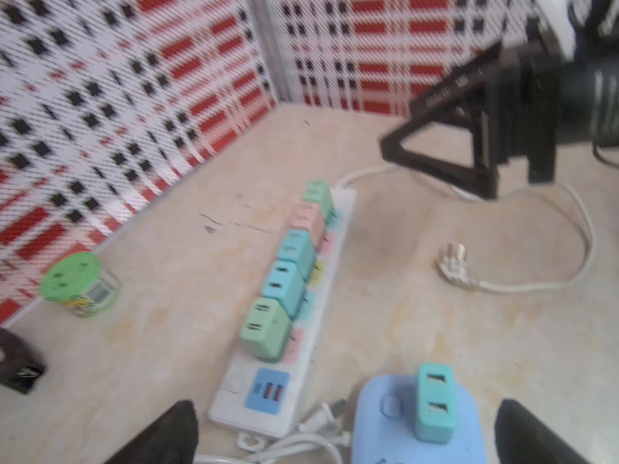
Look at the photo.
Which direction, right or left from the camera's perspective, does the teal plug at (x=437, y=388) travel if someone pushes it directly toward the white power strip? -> left
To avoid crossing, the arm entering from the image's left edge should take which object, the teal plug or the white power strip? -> the white power strip
